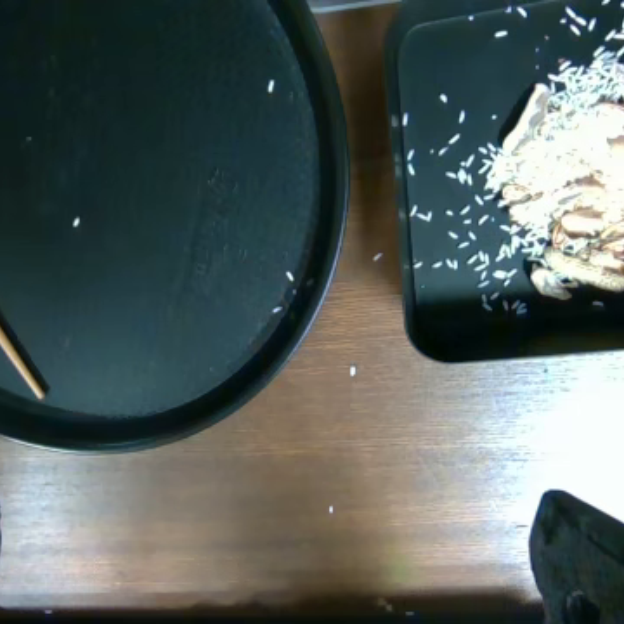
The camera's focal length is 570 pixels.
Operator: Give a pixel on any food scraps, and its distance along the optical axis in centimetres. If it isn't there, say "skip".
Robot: (614, 165), 29.4 cm
